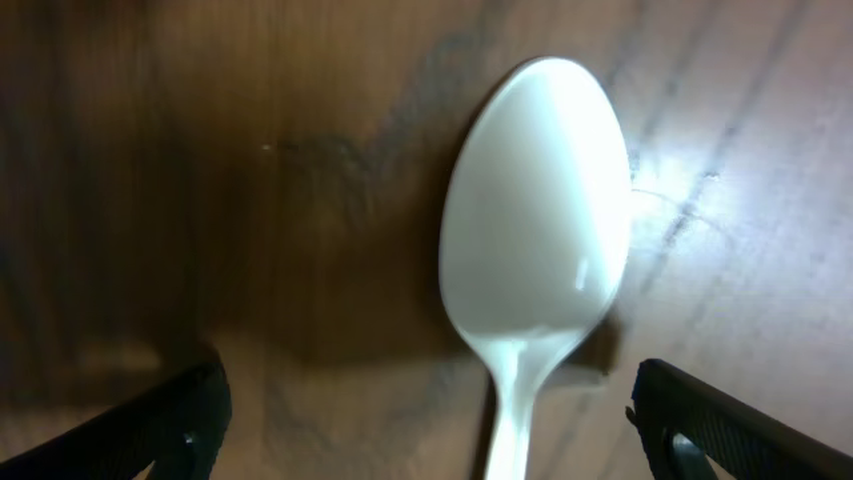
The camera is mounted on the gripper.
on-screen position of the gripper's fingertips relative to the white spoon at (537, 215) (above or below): below
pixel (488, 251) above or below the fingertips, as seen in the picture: above
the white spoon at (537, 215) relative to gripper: 2.3 cm right; 4.0 cm up; 0.7 cm forward
